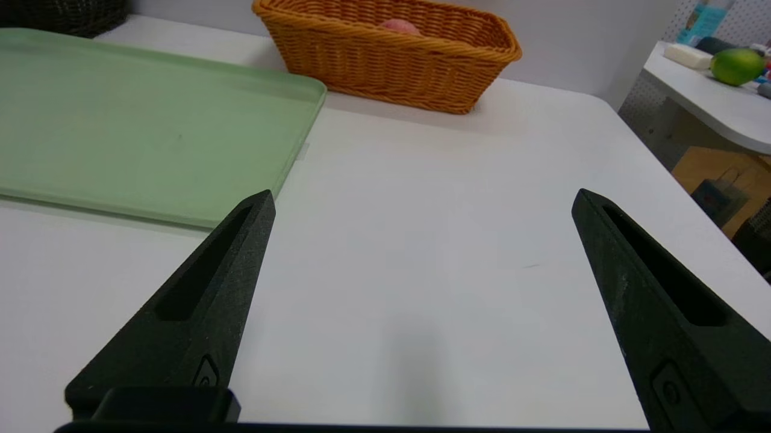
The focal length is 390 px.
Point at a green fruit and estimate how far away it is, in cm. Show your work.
Pixel: (737, 67)
Endpoints: (737, 48), (737, 85)
Size in pixels = 85 - 48 = 37 px
Physical size: about 7.0 cm
Distance from the camera = focal length * physical size / size in pixels = 390 * 7.0 / 37 = 73.8 cm
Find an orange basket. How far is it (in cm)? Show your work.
Pixel: (429, 71)
Endpoints: (266, 26), (503, 68)
Size in pixels = sqrt((503 - 266)^2 + (68 - 26)^2) = 241 px
Physical size: about 25.4 cm
Distance from the camera = focal length * physical size / size in pixels = 390 * 25.4 / 241 = 41.1 cm
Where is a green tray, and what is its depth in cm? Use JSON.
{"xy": [148, 134], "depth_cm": 34.2}
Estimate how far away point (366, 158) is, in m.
0.369
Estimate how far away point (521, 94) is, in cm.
56.5
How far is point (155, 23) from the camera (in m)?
0.571
